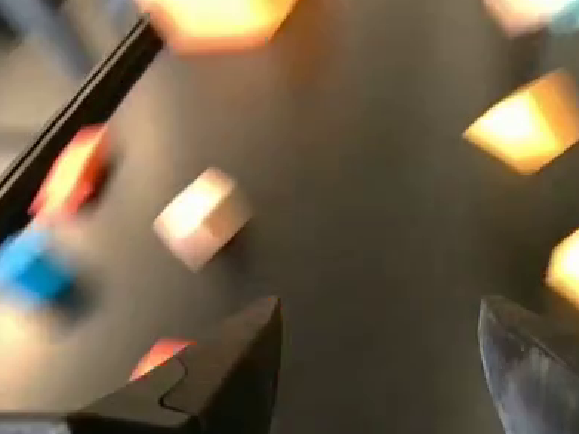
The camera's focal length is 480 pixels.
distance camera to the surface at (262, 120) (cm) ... 38.3
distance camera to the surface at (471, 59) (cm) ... 35.7
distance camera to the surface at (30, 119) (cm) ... 237.0
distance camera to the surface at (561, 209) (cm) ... 25.0
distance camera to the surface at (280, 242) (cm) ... 29.8
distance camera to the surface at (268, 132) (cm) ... 37.1
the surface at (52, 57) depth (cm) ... 181.5
